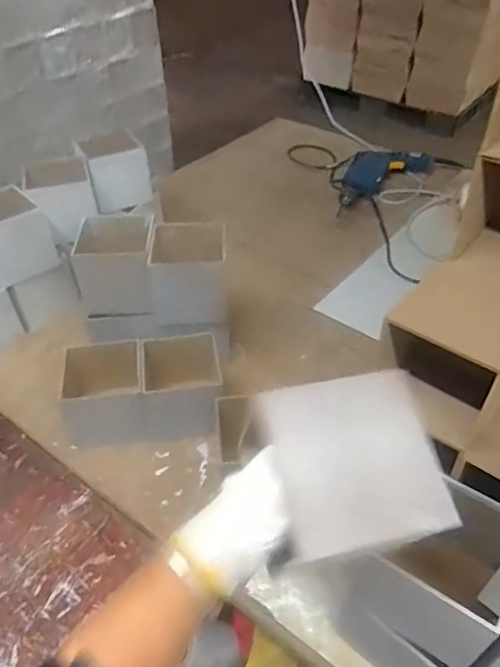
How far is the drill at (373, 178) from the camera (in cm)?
132.3
